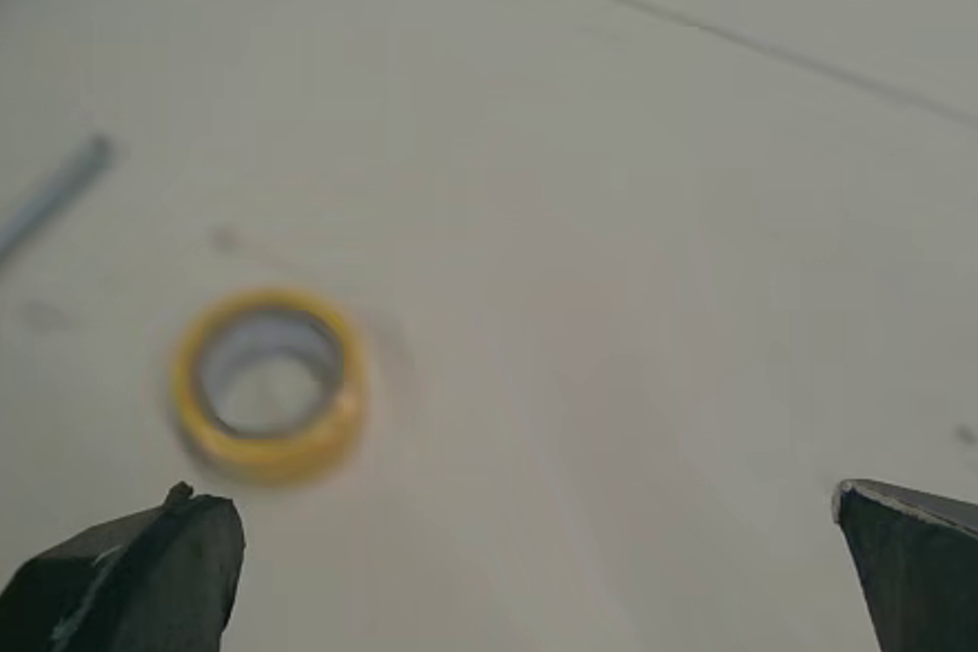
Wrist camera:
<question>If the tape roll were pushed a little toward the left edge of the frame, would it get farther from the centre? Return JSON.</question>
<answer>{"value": "yes"}</answer>
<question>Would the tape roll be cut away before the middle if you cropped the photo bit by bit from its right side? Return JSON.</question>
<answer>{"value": "no"}</answer>
